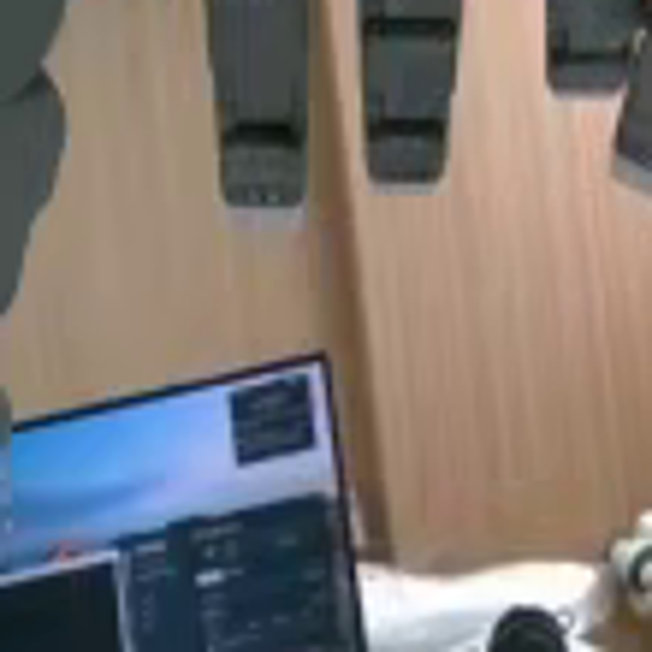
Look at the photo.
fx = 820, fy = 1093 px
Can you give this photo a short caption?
A lit screen sits below a wood-grain surface with dark gripper fingers reaching in from above.

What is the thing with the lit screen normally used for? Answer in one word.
Computing

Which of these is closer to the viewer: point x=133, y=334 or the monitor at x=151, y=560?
Depth-wise, of point x=133, y=334 and the monitor at x=151, y=560, the nearer is the monitor at x=151, y=560.

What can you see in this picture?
I see a lit computer screen at the lower left, a light wood-grain surface behind it, dark grey finger-like parts along the top, and some white material at the lower right.

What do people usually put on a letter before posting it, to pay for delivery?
A postage stamp

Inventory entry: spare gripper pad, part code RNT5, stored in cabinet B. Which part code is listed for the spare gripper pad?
The part code listed is RNT5.

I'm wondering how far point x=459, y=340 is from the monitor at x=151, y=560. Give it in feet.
In the real scene, the monitor at x=151, y=560 and point x=459, y=340 are separated by 5.8 ft, point to point.

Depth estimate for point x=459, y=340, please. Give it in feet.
The z-distance from the camera to point x=459, y=340 is 8.9 ft.

